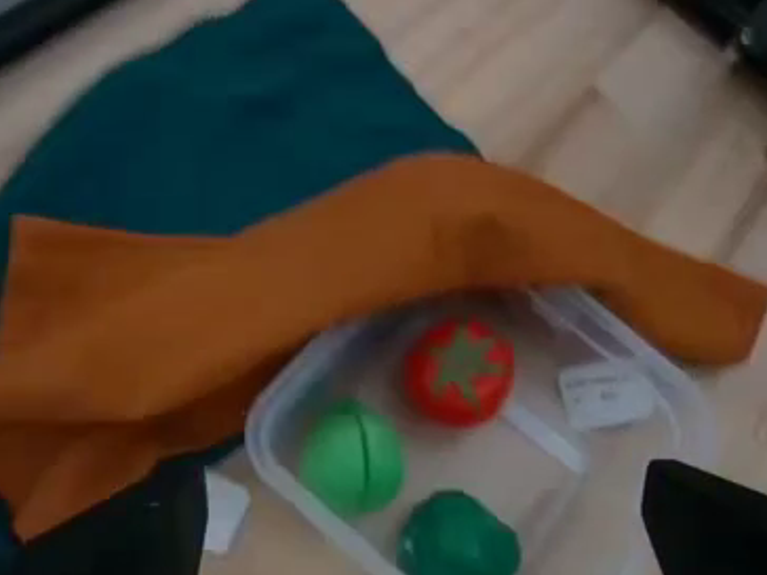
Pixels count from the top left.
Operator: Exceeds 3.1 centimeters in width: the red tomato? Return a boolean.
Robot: True
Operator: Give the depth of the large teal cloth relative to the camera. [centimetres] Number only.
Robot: 40.6
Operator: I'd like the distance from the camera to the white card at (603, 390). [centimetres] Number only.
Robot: 38.6
